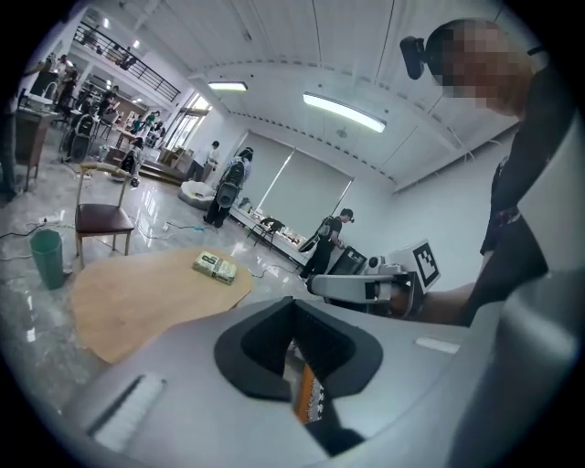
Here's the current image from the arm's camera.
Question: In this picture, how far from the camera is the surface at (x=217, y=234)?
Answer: 234.3 cm.

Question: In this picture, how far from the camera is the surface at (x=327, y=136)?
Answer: 279.4 cm.

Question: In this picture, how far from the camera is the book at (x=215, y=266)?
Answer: 77.4 cm.

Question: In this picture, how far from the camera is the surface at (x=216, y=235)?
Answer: 228.2 cm.

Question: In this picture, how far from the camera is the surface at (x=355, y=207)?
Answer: 300.5 cm.

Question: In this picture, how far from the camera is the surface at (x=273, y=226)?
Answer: 333.5 cm.

